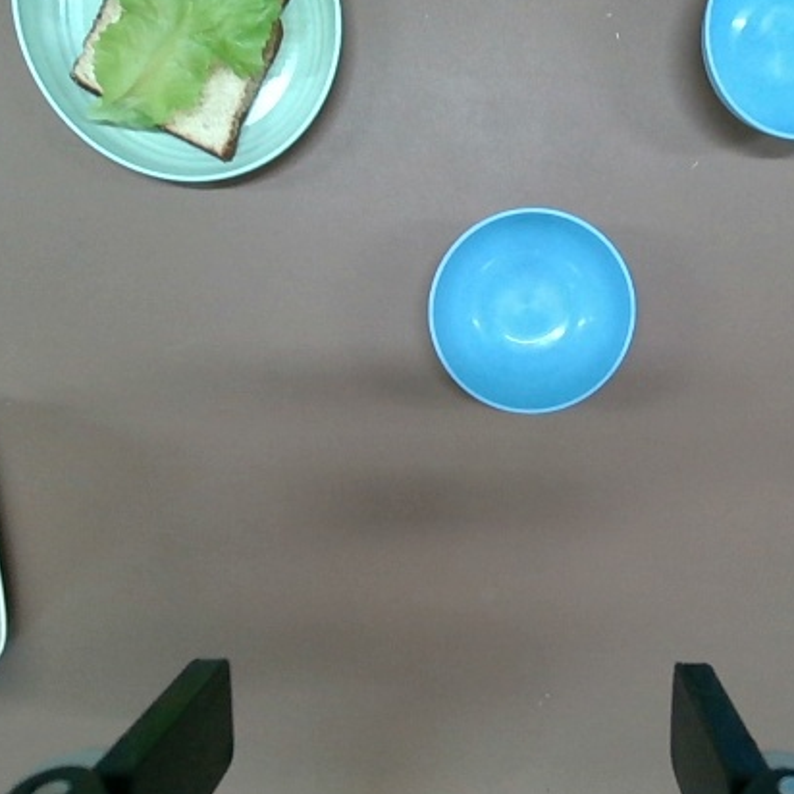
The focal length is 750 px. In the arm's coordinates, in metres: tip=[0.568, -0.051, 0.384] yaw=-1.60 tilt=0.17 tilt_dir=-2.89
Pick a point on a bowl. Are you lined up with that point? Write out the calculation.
Bowl: at (532, 291)
Going straight down, the gripper lands at: (462, 358)
Gap right in the image: about 0.050 m
Gap up in the image: about 0.041 m
Image right, in the arm's axes = (cos(yaw), sin(yaw)) = (cos(-1.60), sin(-1.60)) = (-0.029, -1.000)
Image up, in the arm's axes = (-sin(yaw), cos(yaw)) = (1.000, -0.029)
Move = gap right * image right + gap up * image up = 0.050 * (-0.029, -1.000) + 0.041 * (1.000, -0.029) = (0.040, -0.051) m
Target = tip + move = (0.568, -0.051) + (0.040, -0.051) = (0.608, -0.102) m
Distance to move = sqrt(0.040^2 + (-0.051)^2) = 0.065 m
Lined up (within 0.02 m)? 0.065 >= 0.02, so no
